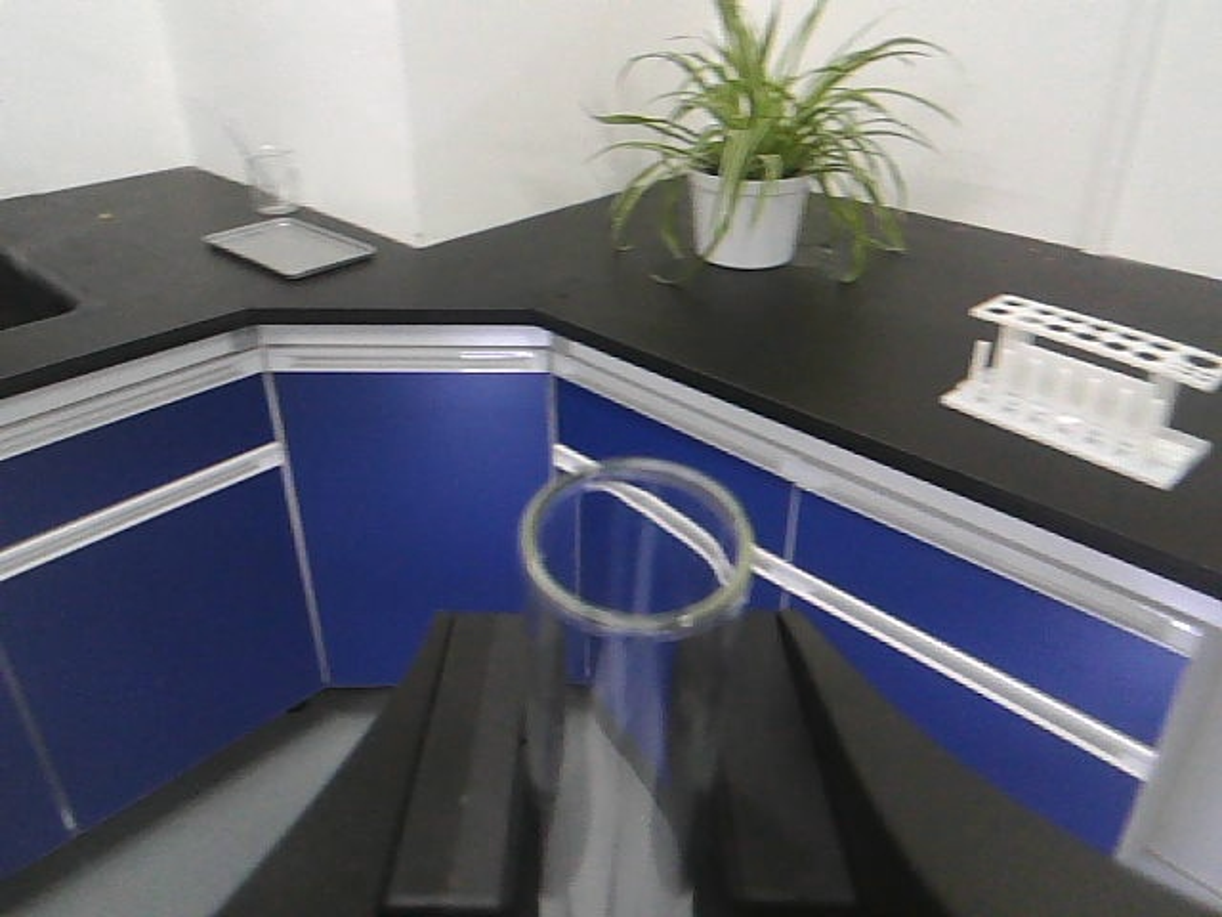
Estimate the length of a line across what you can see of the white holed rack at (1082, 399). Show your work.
Real size ≈ 13.4 cm
Edge pixels: (1065, 452), (1109, 321)
Apparent size = √((1109 − 1065)² + (452 − 321)²) = 138 px
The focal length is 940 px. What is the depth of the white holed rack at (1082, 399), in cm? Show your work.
Depth = focal length × real size / apparent size = 940 × 13.4 / 138 = 91.3 cm
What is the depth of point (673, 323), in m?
1.154
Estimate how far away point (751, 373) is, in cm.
103.3
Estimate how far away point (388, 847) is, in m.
0.075
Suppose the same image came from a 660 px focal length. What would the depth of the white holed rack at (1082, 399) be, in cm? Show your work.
Depth = focal length × real size / apparent size = 660 × 13.4 / 138 = 64.1 cm
